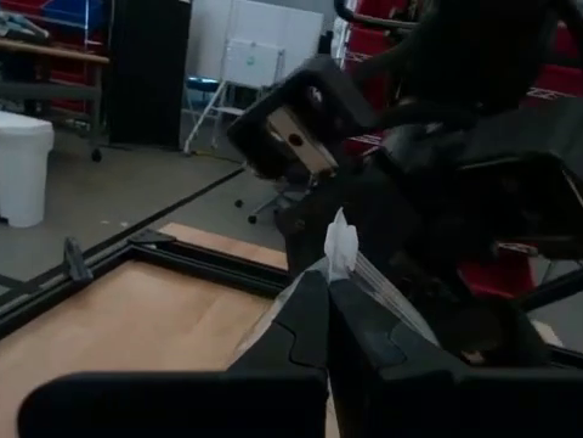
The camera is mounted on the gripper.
[INFO] range to the spot at pixel x=431, y=230: 0.6 ft
[INFO] camera depth of the spot at pixel x=117, y=355: 1.4 ft
[INFO] closer one (the spot at pixel x=78, y=192, the spot at pixel x=173, y=158): The spot at pixel x=78, y=192
[INFO] nearer the camera, the spot at pixel x=360, y=44 or the spot at pixel x=128, y=49: The spot at pixel x=360, y=44
[INFO] camera-to-spot at pixel x=0, y=89 distance: 9.3 ft
[INFO] distance between the spot at pixel x=117, y=355 and the spot at pixel x=78, y=192: 9.6 ft
